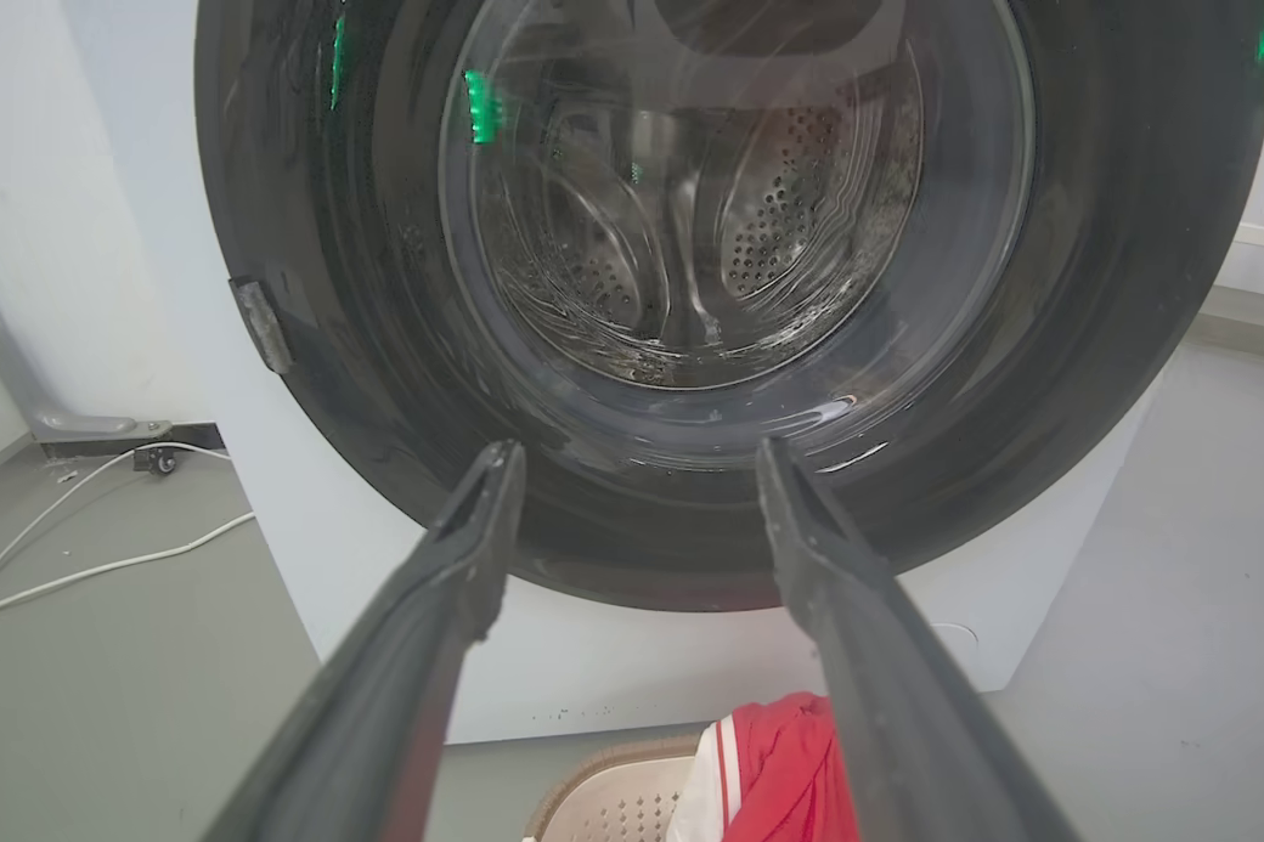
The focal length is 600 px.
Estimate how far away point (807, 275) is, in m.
0.400
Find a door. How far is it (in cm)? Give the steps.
Position in the image: (1095, 304)
Edges: (237, 306), (1198, 306)
Size in pixels = 1198 - 237 = 961 px
Real size ≈ 49.1 cm
Depth = focal length · real size / size in pixels = 600 · 49.1 / 961 = 30.7 cm
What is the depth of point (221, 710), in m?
0.598
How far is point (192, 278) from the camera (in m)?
0.301
